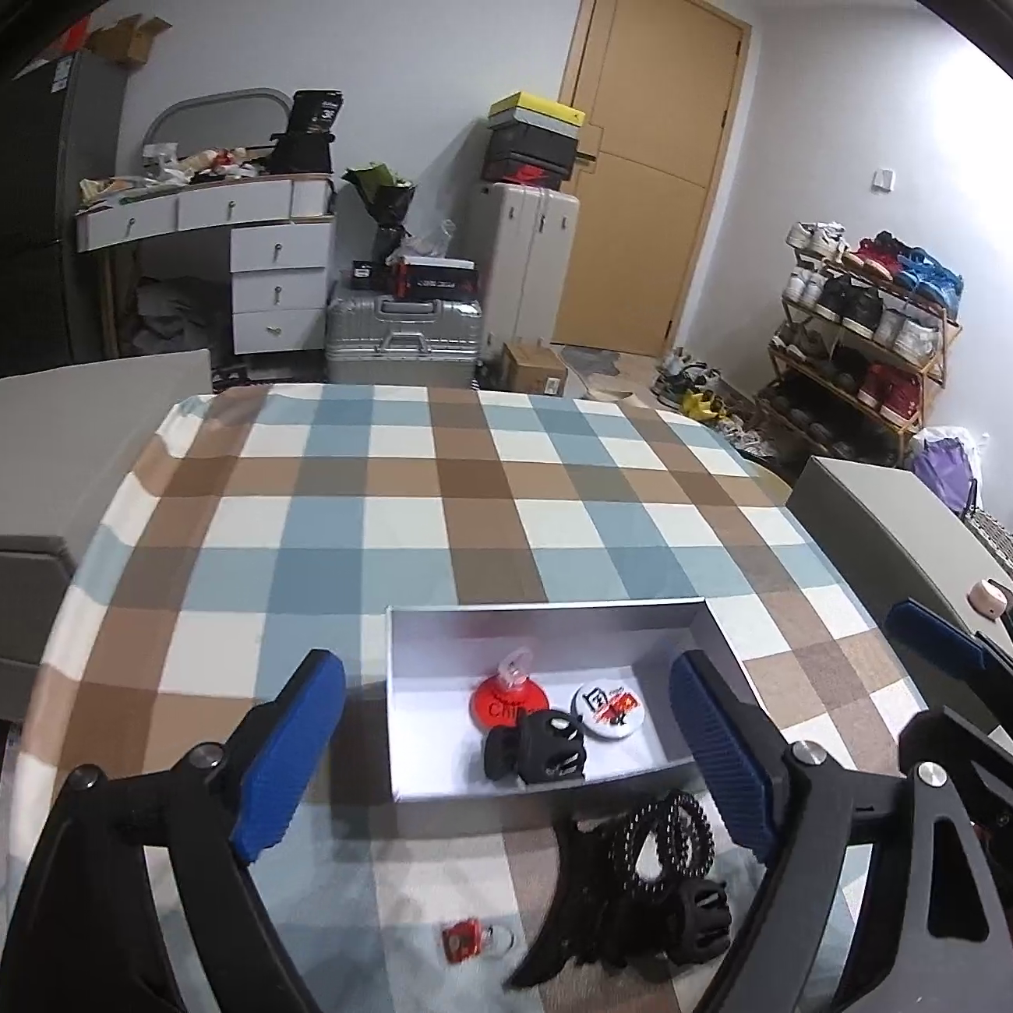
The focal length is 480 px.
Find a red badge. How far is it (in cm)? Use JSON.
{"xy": [499, 698], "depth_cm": 25.4}
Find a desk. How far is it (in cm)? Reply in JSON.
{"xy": [351, 499], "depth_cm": 37.9}
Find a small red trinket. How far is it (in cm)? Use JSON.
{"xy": [464, 941], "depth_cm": 14.5}
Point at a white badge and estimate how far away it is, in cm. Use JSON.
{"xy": [608, 707], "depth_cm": 26.2}
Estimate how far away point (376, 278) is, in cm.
131.5
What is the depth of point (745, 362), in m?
1.96
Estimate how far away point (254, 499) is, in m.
0.36
